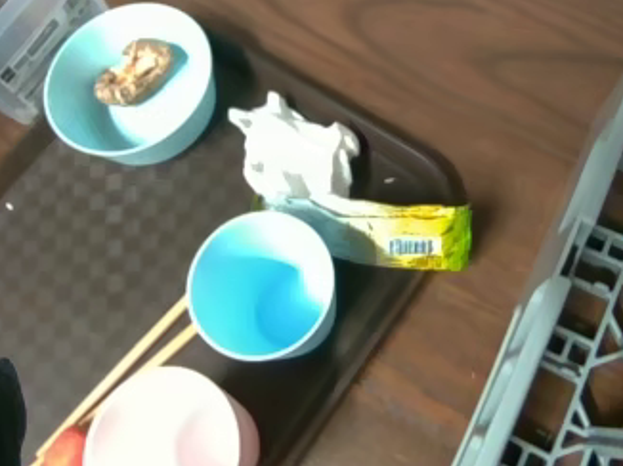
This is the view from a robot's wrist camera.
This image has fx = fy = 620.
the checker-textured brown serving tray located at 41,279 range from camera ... 43cm
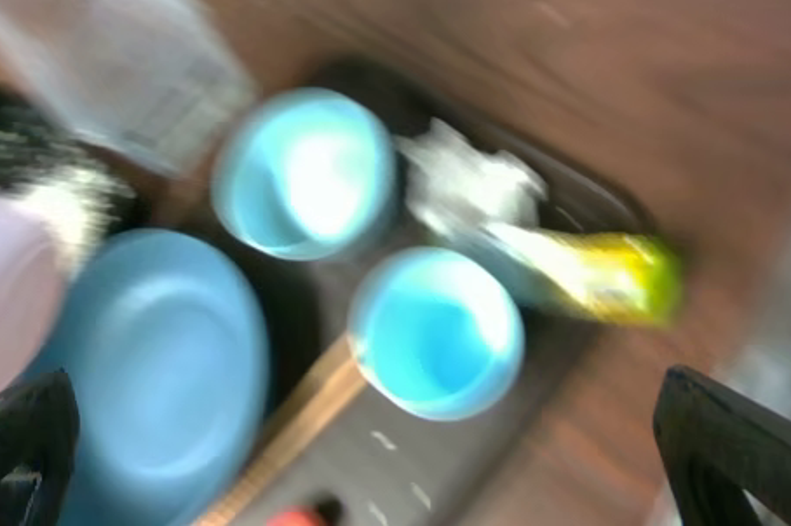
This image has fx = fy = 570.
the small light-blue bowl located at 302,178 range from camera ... 44cm
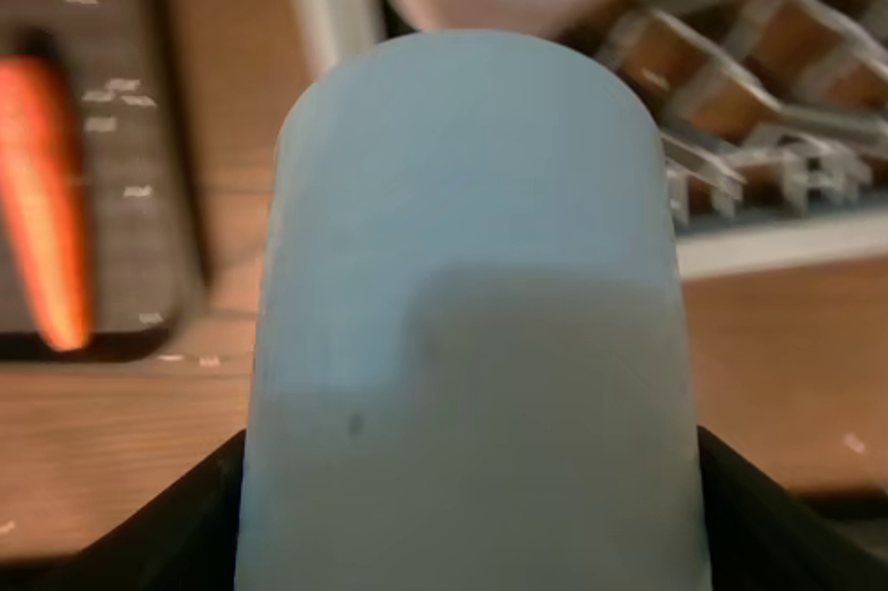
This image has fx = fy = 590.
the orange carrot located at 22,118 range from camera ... 24cm
